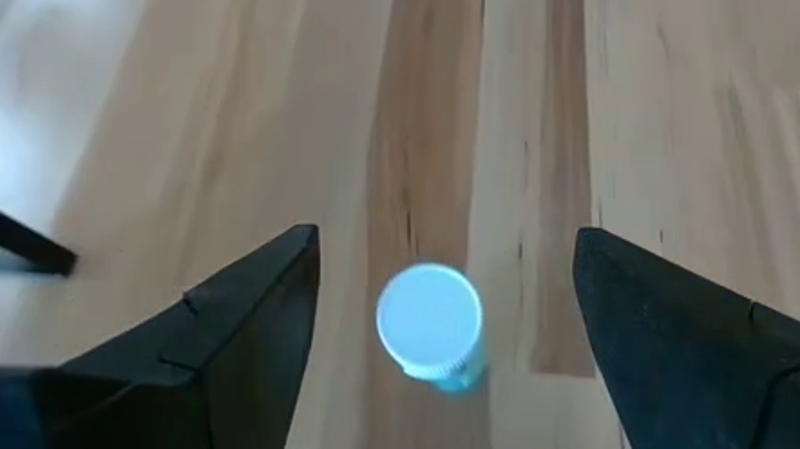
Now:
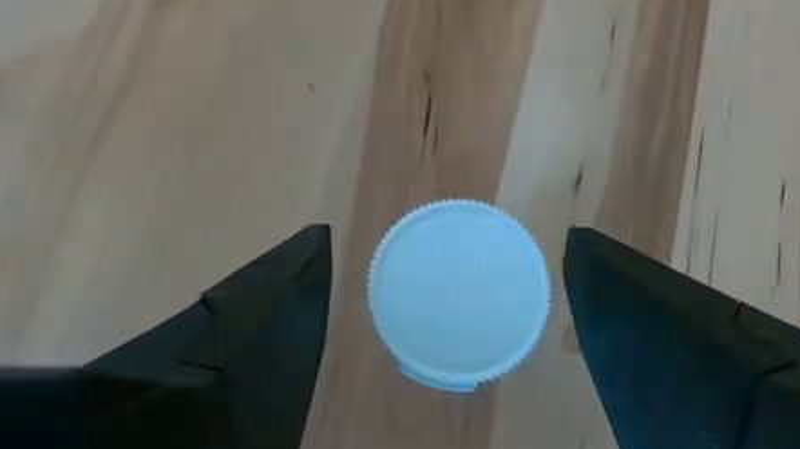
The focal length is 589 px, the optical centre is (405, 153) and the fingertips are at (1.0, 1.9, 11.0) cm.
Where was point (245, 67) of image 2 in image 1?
[275, 215]
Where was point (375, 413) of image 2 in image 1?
[405, 431]
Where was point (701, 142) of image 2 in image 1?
[599, 211]
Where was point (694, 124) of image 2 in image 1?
[592, 200]
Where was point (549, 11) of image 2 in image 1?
[480, 139]
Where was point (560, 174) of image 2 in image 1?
[506, 248]
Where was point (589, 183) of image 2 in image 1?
[527, 252]
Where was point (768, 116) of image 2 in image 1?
[642, 187]
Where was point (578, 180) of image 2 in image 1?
[520, 251]
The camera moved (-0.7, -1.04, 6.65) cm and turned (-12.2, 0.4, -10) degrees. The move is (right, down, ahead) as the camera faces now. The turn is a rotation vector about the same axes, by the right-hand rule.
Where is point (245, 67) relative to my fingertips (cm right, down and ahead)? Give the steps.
Same point in image 1: (275, 215)
Lens distortion: small
Corrected for the turn = (275, 215) rotated by (12.2, -0.4, 10) degrees = (272, 66)
Parallax in x = 272 - 245 = 27 px
Pixels from centre = 272 - 405 = -133 px
Depth = (focal length × move right - pixels from centre × move ahead) / parallax = (589 × (-0.7) - (-133) × 6.65) / 27 = (-412.3 - (-884.45)) / 27 = 472.15 / 27 = 17.5 cm
Right of the camera = (x - centre x) × depth / focal length = (245 - 405) × 17.5 / 589 = -4.8 cm
Down from the camera = (y - centre y) × depth / focal length = (67 - 153) × 17.5 / 589 = -2.6 cm
Offset = (right, down, depth) - fingertips = (-4.8, -2.6, 17.5) - (1.0, 1.9, 11.0) = (-5.8, -4.5, 6.5) cm
Would closing now pinch that exact spot? no
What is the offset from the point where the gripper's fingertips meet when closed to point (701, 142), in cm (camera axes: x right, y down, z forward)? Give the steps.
Same point in image 1: (599, 211)
Lens distortion: small
Corrected for the turn = (599, 211) rotated by (12.2, -0.4, 10) degrees = (592, 118)
Parallax in x = 592 - 701 = -109 px
Pixels from centre = 592 - 405 = 187 px
Depth = (focal length × move right - pixels from centre × move ahead) / parallax = (589 × (-0.7) - 187 × 6.65) / (-109) = (-412.3 - 1243.55) / (-109) = -1655.85 / (-109) = 15.2 cm
Right of the camera = (x - centre x) × depth / focal length = (701 - 405) × 15.2 / 589 = 7.6 cm
Down from the camera = (y - centre y) × depth / focal length = (142 - 153) × 15.2 / 589 = -0.3 cm
Offset = (right, down, depth) - fingertips = (7.6, -0.3, 15.2) - (1.0, 1.9, 11.0) = (6.6, -2.2, 4.2) cm
Would closing now pinch that exact spot? no
